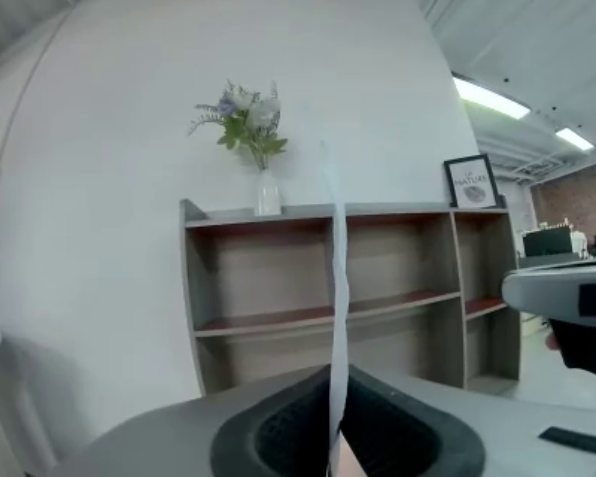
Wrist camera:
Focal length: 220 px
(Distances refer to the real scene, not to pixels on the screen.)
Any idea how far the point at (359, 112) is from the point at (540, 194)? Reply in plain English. Just about 6466mm.
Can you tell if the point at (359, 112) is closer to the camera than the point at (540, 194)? Yep
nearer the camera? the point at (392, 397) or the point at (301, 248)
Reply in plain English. The point at (392, 397) is nearer the lens.
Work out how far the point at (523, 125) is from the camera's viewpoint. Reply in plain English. I'd say 2324mm.
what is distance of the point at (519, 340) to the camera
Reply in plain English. Roughly 459mm.
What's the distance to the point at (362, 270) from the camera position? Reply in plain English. Maybe 594mm.
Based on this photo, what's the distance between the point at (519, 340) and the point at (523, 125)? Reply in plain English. About 4006mm apart.
